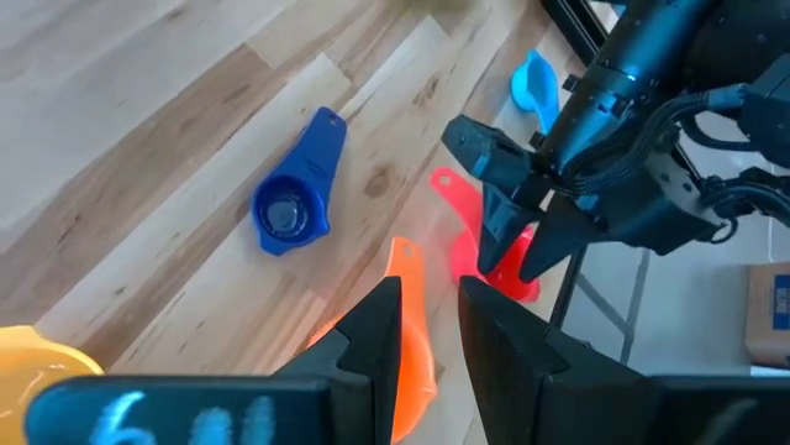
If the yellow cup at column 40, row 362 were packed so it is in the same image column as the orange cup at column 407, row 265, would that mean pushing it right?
Yes
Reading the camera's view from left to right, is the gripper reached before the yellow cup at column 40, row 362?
No
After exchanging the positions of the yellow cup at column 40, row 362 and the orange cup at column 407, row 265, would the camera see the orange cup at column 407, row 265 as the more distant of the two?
No
